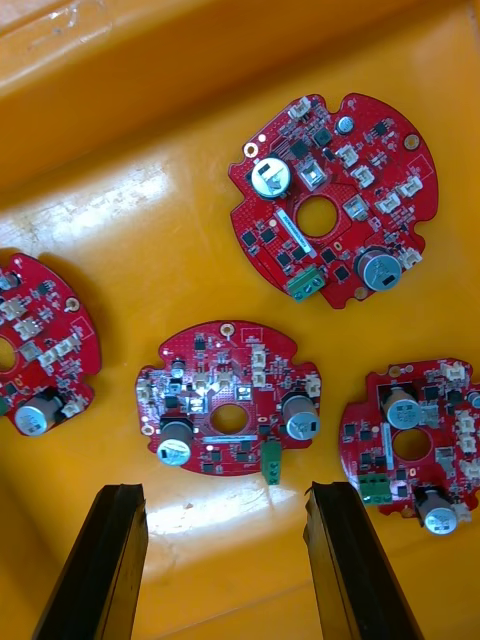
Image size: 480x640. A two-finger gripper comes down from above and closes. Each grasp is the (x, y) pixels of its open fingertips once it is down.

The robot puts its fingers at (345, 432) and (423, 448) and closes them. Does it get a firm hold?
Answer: No

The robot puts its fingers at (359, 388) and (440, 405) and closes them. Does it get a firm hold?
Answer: Yes

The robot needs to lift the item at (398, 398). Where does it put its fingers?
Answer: [[362, 419], [434, 385]]

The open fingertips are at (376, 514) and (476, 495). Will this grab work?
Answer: No

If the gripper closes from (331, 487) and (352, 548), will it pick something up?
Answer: No

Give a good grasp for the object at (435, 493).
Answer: [[390, 545], [475, 462]]

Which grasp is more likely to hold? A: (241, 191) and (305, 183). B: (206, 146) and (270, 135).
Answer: A

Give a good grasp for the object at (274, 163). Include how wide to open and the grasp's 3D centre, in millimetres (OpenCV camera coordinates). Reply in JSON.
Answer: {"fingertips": [[231, 193], [313, 162]], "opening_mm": 38, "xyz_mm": [18, -58, 174]}

